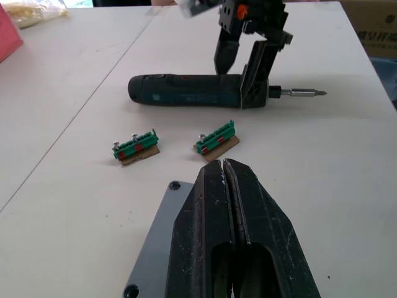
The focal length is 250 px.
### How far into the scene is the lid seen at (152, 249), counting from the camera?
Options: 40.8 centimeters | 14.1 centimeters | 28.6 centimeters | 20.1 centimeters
14.1 centimeters

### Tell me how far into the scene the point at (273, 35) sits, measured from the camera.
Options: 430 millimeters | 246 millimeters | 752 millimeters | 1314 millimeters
246 millimeters

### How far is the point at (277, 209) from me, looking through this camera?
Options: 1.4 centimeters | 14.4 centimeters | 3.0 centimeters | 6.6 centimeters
6.6 centimeters

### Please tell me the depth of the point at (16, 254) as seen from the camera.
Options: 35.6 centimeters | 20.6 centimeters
20.6 centimeters

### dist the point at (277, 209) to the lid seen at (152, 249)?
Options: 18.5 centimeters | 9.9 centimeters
9.9 centimeters

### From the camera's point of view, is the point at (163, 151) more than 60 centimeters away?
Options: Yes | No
No

